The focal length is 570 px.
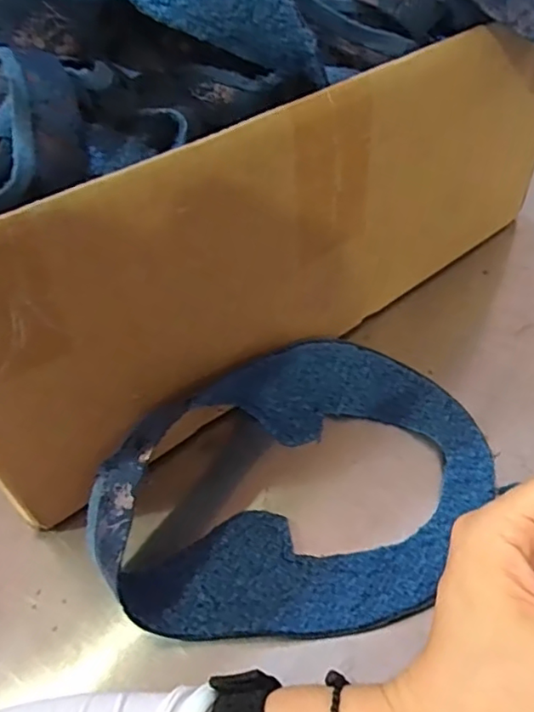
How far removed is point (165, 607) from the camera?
0.31 m

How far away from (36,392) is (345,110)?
222mm

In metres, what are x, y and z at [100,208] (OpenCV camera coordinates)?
(-0.072, -0.064, 0.248)

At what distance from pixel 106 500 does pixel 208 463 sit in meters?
0.12

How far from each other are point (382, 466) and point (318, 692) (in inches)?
7.10

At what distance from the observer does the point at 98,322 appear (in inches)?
11.22

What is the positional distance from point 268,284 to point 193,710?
0.23 metres

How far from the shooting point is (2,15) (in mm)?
286

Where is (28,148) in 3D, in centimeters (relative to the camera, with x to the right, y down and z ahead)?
(-12.0, -10.4, 28.7)

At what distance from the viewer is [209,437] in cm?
41.4

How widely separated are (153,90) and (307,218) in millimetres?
123

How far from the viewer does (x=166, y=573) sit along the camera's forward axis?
1.055 feet

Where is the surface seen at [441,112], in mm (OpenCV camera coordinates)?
(113, -157, 370)

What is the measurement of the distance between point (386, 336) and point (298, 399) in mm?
104

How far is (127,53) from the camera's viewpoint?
362 mm

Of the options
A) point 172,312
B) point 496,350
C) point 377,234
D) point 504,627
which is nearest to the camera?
point 504,627

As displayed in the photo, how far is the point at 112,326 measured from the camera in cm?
29.4

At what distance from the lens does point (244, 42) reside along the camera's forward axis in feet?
1.02

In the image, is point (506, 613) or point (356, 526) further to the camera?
point (356, 526)

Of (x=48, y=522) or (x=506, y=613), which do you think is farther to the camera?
(x=48, y=522)

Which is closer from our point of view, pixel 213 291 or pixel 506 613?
pixel 506 613

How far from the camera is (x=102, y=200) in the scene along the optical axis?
0.25 metres

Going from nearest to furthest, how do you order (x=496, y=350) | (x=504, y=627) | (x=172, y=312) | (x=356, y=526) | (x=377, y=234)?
(x=504, y=627) < (x=172, y=312) < (x=356, y=526) < (x=377, y=234) < (x=496, y=350)
